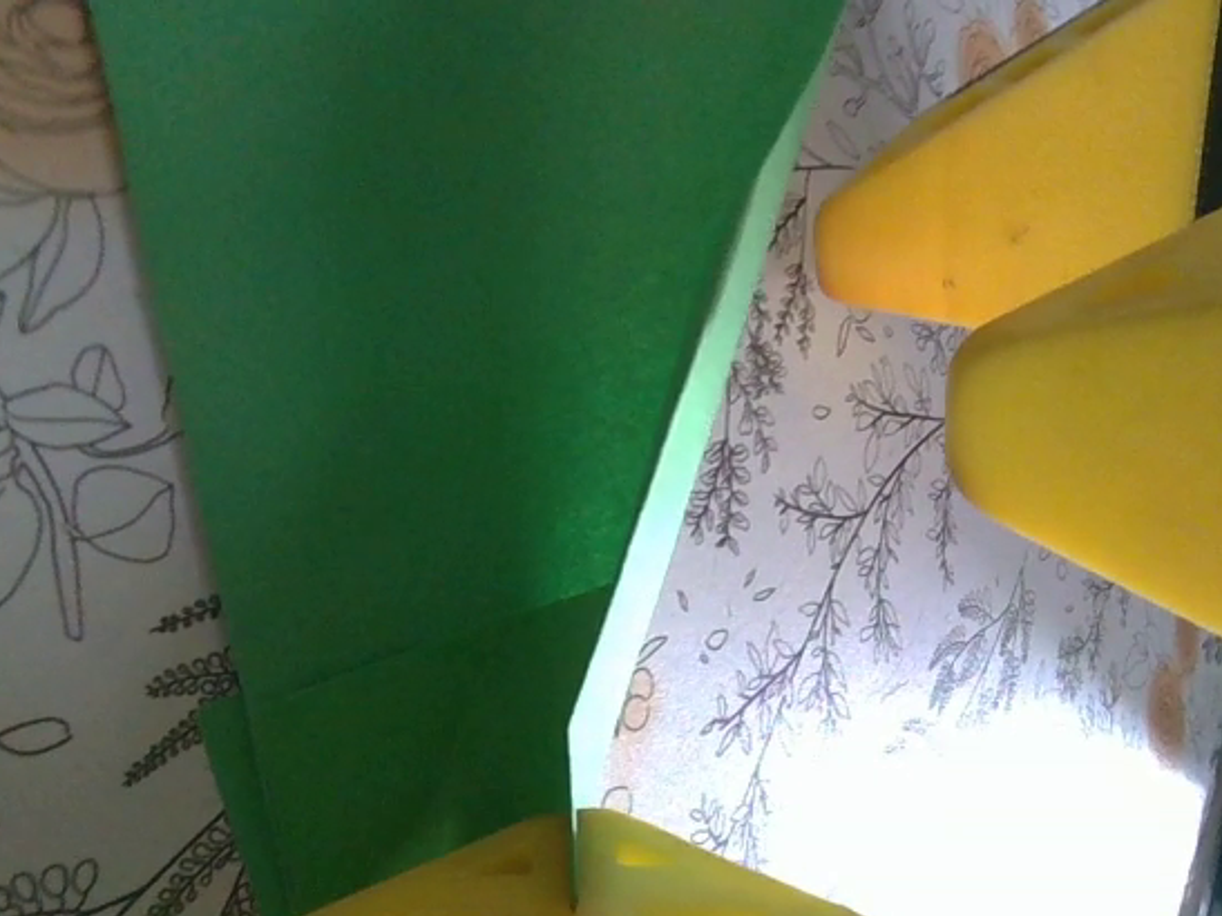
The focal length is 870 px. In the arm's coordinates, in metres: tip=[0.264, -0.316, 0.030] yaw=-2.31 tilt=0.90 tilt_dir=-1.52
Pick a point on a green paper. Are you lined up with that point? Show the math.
Green paper: at (441, 229)
Spot straight below the gripper: (495, 836)
Gap right in the picture ≈ -0.012 m
Gap up in the picture ≈ 0.071 m
Picture right, in the arm's axes = (cos(yaw), sin(yaw)) = (cos(-2.31), sin(-2.31)) = (-0.674, -0.739)
Picture up, in the arm's axes = (-sin(yaw), cos(yaw)) = (0.739, -0.674)
Move = gap right * picture right + gap up * picture up = -0.012 * (-0.674, -0.739) + 0.071 * (0.739, -0.674) = (0.061, -0.039) m
Goal = tip + move = (0.264, -0.316) + (0.061, -0.039) = (0.325, -0.355) m
Length of the move = sqrt(0.061^2 + (-0.039)^2) = 0.072 m
Lined up (within 0.02 m)? 0.072 >= 0.02, so no
